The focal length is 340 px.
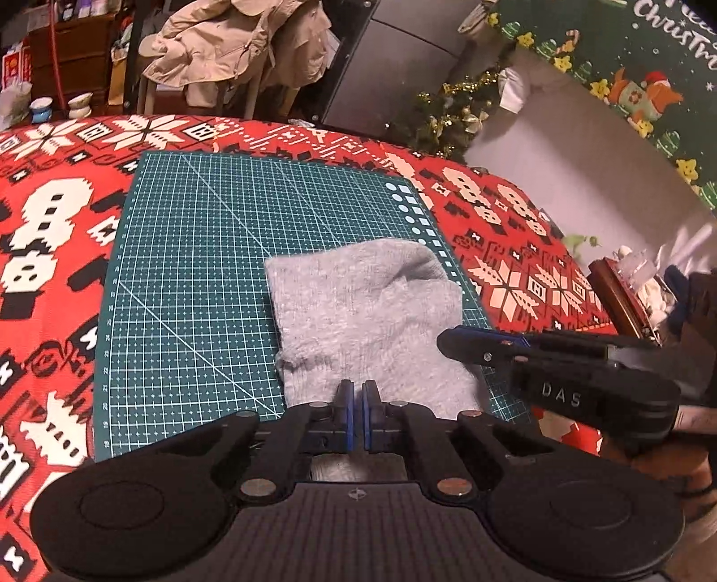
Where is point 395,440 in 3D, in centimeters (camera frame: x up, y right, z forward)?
(-4.1, 1.2, 10.1)

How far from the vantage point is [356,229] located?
0.946 feet

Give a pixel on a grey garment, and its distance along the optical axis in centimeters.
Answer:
(363, 314), 19.7 centimeters

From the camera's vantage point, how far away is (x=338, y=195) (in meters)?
0.309

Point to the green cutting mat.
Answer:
[202, 251]

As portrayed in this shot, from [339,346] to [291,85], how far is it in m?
1.131

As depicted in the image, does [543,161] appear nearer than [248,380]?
No

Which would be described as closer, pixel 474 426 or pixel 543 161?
pixel 474 426

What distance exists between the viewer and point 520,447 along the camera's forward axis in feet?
0.248

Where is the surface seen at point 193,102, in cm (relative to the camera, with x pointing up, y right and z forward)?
(100.3, -78.5, 121.3)

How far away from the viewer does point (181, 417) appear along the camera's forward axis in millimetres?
148

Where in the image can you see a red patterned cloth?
(49, 233)

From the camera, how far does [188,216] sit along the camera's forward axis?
0.729ft

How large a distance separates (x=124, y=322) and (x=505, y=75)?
1480 mm

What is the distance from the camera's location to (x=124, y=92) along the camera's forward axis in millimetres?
959

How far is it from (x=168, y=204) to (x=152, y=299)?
9.2 cm

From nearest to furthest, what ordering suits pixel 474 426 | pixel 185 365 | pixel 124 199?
pixel 474 426, pixel 185 365, pixel 124 199

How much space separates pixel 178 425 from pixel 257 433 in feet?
0.282

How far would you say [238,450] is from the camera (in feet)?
0.257

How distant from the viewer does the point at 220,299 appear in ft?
0.644
